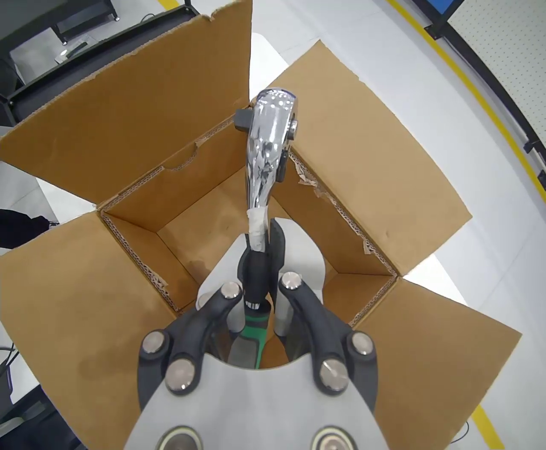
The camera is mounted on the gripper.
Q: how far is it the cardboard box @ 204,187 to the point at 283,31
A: 1472 mm.
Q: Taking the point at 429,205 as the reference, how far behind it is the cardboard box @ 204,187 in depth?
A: 119 mm.
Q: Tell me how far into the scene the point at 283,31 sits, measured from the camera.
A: 1208 mm.
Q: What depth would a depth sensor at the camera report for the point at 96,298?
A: 190 mm.
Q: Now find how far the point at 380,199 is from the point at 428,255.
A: 92 mm.
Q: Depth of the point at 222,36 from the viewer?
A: 160 mm.
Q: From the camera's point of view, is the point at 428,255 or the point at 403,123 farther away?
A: The point at 403,123.
